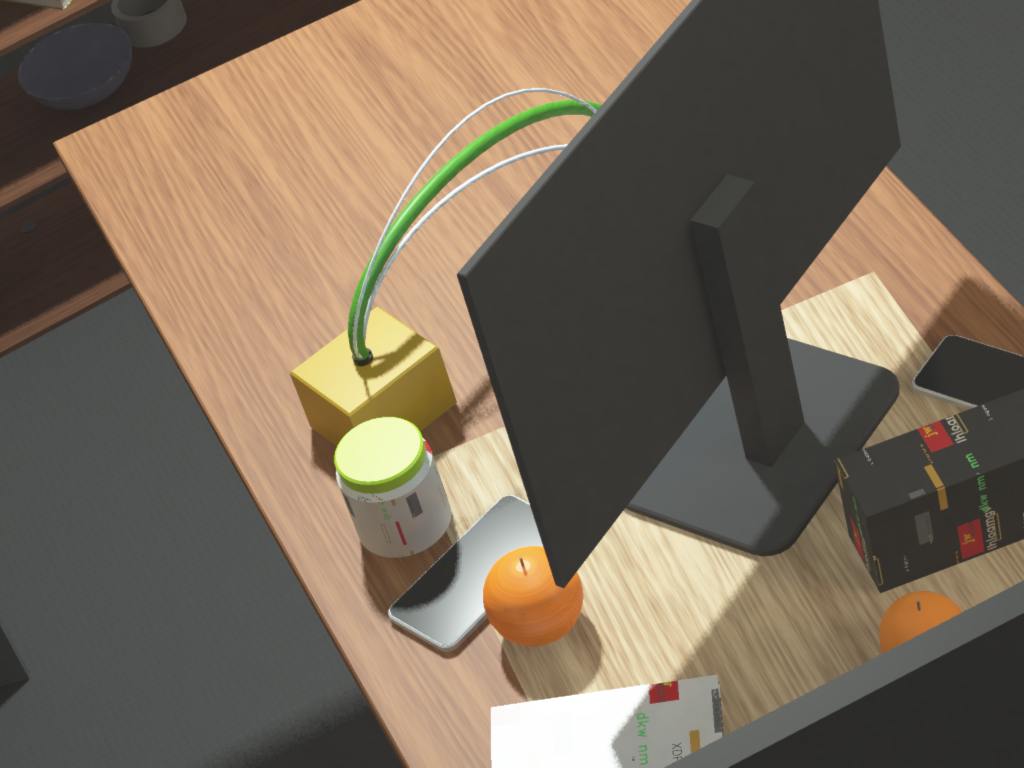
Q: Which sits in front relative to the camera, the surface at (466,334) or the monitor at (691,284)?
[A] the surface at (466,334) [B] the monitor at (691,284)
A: B
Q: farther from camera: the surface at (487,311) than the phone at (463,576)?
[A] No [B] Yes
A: A
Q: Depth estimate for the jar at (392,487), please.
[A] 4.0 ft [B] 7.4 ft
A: B
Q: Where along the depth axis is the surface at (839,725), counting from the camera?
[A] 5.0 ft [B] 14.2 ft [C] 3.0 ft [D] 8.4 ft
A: A
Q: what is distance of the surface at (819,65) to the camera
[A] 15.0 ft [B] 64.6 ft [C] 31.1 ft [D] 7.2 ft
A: D
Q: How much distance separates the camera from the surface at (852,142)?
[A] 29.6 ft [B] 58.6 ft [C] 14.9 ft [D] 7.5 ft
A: D
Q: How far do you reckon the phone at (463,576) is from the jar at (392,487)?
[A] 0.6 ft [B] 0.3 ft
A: B
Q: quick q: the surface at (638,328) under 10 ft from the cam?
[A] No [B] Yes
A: B
